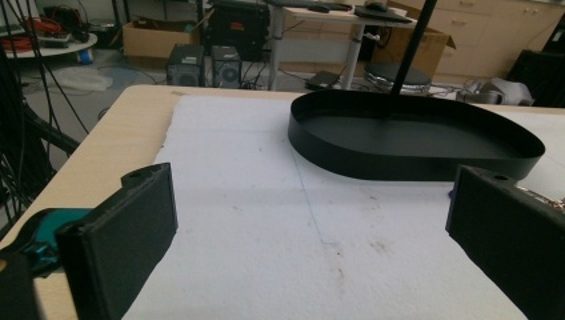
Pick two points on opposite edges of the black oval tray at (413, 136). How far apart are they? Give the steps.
Physical size ≈ 29.0 cm
Opposite edges: (288, 129), (544, 150)
Size in the image = sqrt((544 - 288)^2 + (150 - 129)^2) = 257 px
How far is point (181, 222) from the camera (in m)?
0.212
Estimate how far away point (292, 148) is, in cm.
31.5
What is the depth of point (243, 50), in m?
2.807
